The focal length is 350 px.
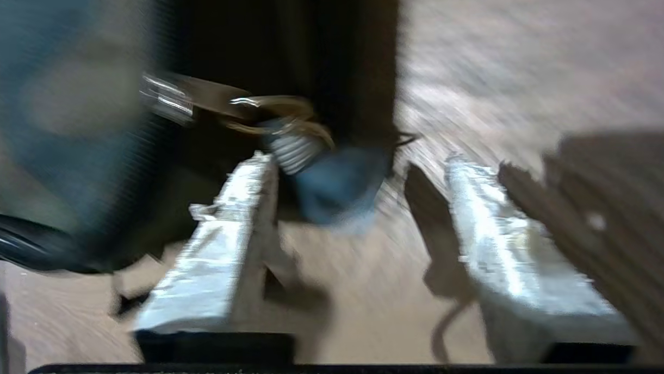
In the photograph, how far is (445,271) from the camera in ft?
0.749

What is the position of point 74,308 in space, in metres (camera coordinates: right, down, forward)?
(-0.315, 0.149, 0.424)

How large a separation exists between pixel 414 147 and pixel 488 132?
0.046 meters

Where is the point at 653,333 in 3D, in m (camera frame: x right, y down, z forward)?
(0.168, 0.076, 0.181)

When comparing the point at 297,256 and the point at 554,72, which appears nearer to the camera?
the point at 554,72

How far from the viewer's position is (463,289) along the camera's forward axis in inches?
8.79

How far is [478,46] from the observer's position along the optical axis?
21.5 centimetres

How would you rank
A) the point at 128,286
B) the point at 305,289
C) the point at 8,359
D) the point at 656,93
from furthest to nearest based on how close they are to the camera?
the point at 8,359, the point at 128,286, the point at 305,289, the point at 656,93

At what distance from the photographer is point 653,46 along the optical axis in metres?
0.178

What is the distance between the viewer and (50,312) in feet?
1.472

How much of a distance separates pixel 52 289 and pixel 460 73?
0.534 m

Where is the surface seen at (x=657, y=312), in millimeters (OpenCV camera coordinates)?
(169, 65, 181)

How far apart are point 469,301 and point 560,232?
0.221ft

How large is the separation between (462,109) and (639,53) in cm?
9.0

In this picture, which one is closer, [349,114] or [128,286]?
[349,114]

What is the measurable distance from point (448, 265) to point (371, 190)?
0.071 metres

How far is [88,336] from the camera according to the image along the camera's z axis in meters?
0.413

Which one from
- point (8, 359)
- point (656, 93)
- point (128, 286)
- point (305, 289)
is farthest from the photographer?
point (8, 359)

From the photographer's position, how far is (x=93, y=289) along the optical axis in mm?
406

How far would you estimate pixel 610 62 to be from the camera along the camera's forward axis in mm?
186

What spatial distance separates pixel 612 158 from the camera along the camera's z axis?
0.614ft

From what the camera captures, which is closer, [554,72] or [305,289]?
[554,72]

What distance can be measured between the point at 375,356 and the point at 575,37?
0.237 meters
